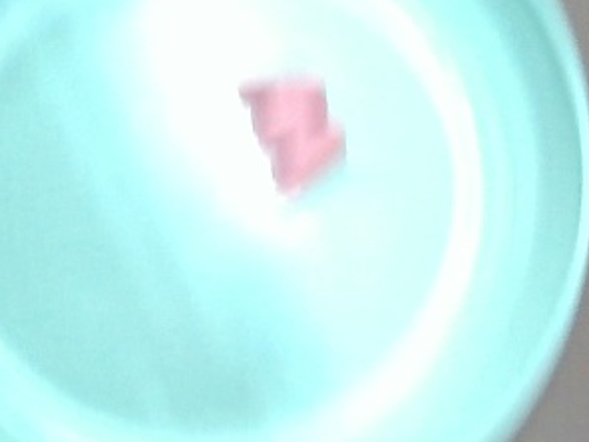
Prompt: Could you work out the distance between the surface at <560, 108> and the surface at <104, 146>?
Response: 0.122 m.

Prompt: How far away does the surface at <201, 174> sit from the point where this was shot?
Response: 0.215 m.

Prompt: What's the range from the camera to the surface at <560, 108>?
Response: 0.203 m.

Prompt: How far is the surface at <140, 429> from where the picture was taken?
Response: 0.201 m.

Prompt: Camera-to-surface at <104, 146> range?
Response: 0.216 m.

